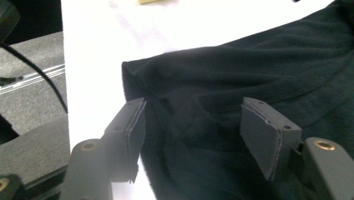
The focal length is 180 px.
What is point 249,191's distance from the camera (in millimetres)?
93

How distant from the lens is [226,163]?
0.10 m

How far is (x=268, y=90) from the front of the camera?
0.14 m

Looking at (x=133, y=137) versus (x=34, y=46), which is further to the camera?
(x=34, y=46)

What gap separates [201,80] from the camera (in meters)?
0.15

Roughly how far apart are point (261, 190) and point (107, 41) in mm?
188

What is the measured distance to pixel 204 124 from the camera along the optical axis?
0.12 meters

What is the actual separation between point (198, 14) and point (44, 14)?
49.72 inches

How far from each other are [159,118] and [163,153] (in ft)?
0.09

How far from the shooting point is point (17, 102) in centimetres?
104.6

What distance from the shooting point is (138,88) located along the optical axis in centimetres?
14.3

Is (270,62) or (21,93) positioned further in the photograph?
(21,93)

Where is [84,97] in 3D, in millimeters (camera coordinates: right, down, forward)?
(-76, -2, 148)

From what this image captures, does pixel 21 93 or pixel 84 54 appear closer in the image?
pixel 84 54

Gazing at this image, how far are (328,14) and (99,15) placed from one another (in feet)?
0.86

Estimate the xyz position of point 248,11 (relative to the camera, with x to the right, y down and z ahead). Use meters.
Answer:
(0.086, -0.106, 0.214)

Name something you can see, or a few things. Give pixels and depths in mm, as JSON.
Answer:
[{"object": "garment", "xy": [251, 70], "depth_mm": 158}]

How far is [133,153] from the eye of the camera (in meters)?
0.08
